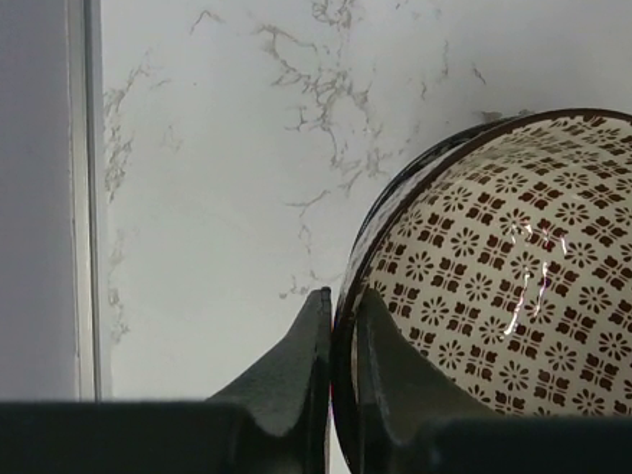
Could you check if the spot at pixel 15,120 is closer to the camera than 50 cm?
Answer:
yes
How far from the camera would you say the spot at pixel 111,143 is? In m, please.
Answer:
about 0.265 m
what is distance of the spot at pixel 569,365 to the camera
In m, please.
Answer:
about 0.177 m
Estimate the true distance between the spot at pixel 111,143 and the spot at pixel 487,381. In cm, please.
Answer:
about 19.4 cm
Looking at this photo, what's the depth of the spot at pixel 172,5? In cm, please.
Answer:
about 24.4 cm
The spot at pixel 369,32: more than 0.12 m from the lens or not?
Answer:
yes
